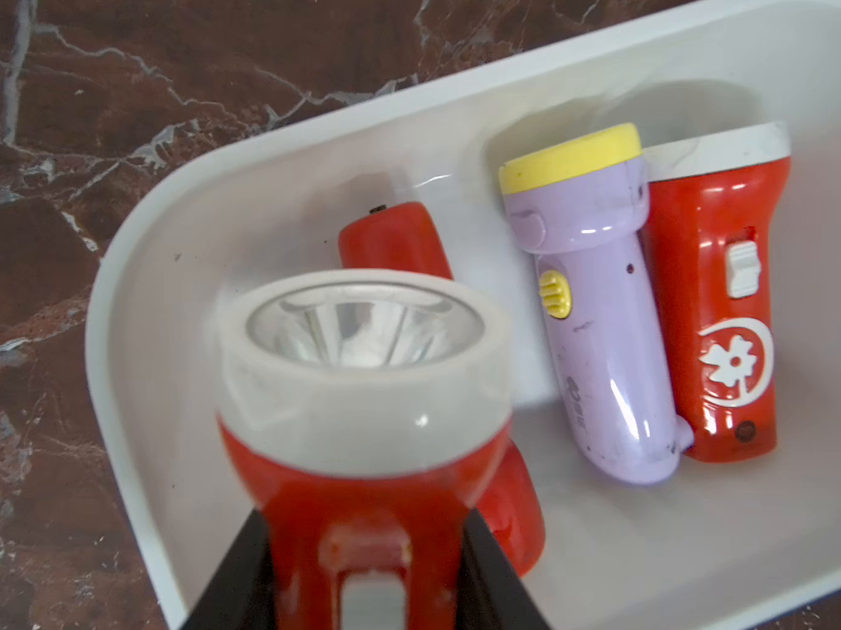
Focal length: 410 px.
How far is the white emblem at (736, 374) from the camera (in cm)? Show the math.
Real size ≈ 3.1 cm
Edges: (736, 318), (736, 407)
Size in pixels = 407 - 318 = 89 px
Distance = focal length × real size / size in pixels = 410 × 3.1 / 89 = 14.3 cm
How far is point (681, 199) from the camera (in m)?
0.141
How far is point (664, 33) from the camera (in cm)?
10.8
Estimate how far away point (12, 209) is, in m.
0.158
